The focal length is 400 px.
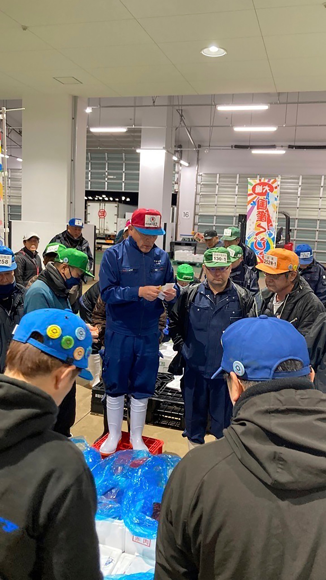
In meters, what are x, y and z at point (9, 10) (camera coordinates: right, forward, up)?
(-1.75, 4.61, 3.18)

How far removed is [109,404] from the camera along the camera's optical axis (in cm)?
313

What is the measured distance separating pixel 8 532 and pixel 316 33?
553 cm

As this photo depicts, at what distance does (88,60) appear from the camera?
19.2 ft

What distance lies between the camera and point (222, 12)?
437cm

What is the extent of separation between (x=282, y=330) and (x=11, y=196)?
21865 millimetres

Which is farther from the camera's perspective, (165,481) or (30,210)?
(30,210)

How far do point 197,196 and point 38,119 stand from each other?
39.8 feet

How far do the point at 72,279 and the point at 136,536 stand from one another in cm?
163

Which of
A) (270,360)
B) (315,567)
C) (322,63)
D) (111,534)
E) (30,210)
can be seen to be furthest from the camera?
(30,210)

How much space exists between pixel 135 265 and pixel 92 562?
2176mm

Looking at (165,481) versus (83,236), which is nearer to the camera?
(165,481)

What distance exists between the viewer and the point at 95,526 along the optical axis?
1050 mm

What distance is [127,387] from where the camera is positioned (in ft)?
10.1

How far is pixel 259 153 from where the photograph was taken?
58.9 feet

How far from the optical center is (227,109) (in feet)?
30.9

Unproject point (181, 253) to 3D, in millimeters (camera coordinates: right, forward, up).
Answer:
(663, 14336, 1298)

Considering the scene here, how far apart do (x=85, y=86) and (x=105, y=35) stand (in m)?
2.10

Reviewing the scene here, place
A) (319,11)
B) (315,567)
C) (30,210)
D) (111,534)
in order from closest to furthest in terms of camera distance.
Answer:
(315,567) < (111,534) < (319,11) < (30,210)

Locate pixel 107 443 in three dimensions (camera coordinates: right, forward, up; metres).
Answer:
(-0.42, 3.06, -1.16)

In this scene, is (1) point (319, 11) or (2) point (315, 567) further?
(1) point (319, 11)

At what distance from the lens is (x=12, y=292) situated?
9.15 ft

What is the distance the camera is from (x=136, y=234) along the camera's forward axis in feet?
9.78
